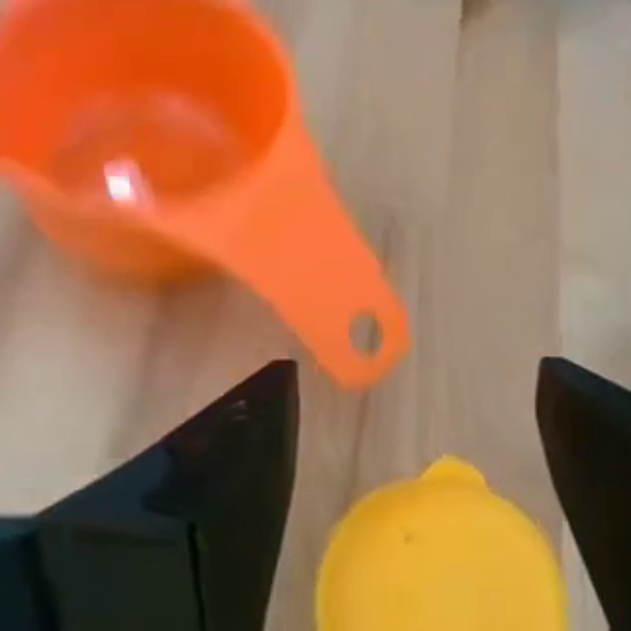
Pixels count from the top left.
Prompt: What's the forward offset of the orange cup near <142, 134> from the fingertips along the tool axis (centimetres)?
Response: Approx. 12.0 cm.

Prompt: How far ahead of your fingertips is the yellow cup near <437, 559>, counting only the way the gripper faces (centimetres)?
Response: Looks like 2.3 cm.

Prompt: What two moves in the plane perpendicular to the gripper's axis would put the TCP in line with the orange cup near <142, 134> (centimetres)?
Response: Move the gripper 8.2 cm to the left and 3.0 cm up.

